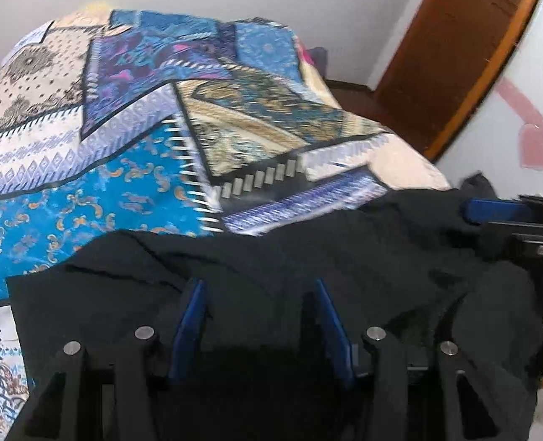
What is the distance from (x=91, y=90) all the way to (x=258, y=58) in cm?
39.7

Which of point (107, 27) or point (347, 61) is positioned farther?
point (347, 61)

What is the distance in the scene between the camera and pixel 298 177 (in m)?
0.226

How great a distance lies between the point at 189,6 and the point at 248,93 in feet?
3.861

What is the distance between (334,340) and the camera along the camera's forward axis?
0.265 feet

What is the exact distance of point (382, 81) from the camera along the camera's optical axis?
181.2cm

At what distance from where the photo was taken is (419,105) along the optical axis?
5.271 ft

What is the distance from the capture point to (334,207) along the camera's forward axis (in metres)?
0.229

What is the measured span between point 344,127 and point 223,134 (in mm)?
131

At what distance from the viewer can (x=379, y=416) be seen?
0.046 m

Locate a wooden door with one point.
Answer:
(461, 40)

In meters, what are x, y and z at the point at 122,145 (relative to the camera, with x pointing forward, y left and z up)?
(0.216, 0.146, 0.074)

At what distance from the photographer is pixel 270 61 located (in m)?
0.531

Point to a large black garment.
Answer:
[343,250]

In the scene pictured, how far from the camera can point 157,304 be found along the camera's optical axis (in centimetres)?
14.1

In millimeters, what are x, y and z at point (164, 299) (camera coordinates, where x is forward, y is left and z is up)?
(144, 66, -49)

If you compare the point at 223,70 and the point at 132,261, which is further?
the point at 223,70

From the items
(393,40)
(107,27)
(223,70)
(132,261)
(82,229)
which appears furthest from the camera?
(393,40)

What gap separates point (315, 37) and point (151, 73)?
62.16 inches
